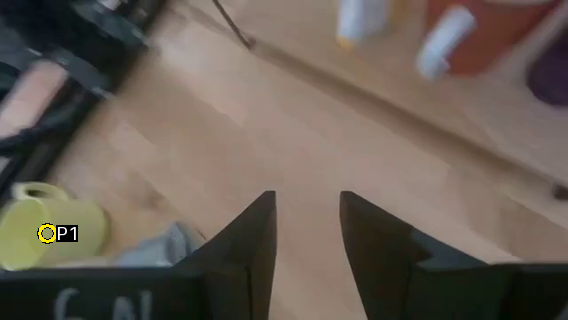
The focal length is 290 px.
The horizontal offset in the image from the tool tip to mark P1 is twenty-eight centimetres left.
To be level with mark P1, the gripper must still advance eighteen centimetres.
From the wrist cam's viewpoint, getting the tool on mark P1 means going down.
